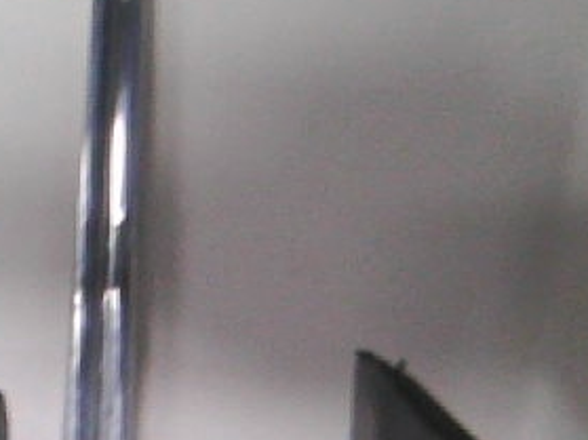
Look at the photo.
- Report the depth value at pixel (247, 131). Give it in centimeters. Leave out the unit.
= 16.8
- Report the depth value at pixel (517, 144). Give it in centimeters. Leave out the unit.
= 17.4
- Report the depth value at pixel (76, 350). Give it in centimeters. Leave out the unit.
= 17.2
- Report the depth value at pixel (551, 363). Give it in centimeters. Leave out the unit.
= 18.3
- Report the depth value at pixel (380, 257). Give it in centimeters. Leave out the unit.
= 17.6
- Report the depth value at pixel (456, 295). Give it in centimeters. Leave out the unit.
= 17.9
